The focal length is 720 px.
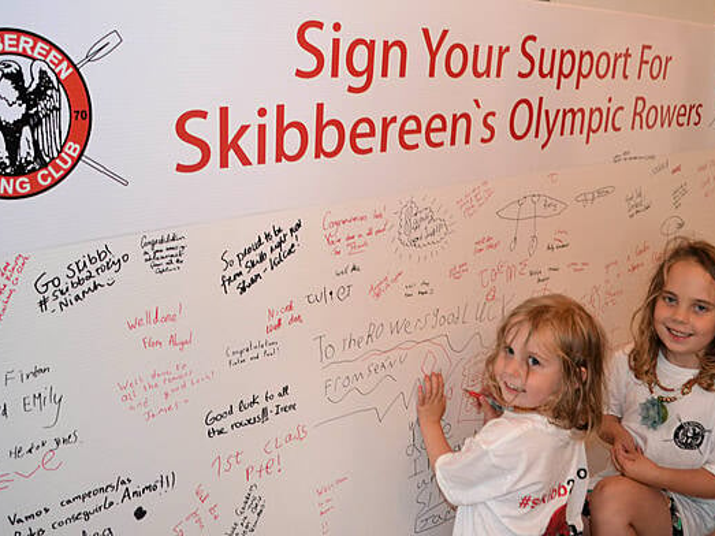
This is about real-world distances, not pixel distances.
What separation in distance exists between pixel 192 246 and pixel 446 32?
722 mm

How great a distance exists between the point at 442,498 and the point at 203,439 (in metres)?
0.79

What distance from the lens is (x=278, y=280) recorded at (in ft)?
4.53

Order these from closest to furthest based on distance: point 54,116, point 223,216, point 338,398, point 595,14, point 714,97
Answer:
1. point 54,116
2. point 223,216
3. point 338,398
4. point 595,14
5. point 714,97

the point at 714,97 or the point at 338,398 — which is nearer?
the point at 338,398

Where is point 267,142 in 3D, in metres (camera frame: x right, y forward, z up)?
(-0.16, 1.29, 0.22)

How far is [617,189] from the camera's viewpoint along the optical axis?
84.0 inches

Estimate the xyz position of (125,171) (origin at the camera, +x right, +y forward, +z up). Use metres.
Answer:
(-0.36, 1.13, 0.15)

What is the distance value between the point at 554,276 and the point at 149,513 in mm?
1237

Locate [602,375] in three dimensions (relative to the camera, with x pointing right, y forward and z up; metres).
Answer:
(0.56, 1.64, -0.24)

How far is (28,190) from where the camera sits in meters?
1.04

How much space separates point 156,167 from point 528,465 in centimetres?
94

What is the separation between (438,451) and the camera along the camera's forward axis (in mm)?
1673

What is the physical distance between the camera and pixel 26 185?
1.04m

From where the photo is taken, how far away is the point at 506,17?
165cm

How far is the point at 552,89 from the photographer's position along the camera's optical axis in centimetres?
183

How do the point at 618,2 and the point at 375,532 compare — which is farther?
the point at 618,2

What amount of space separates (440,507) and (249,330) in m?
0.84

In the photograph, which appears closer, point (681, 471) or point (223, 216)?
point (223, 216)

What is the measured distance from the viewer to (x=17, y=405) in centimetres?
110

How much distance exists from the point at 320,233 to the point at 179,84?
407 mm

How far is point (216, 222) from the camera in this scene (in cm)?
126

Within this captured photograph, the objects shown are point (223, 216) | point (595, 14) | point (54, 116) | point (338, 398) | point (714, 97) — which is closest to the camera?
point (54, 116)
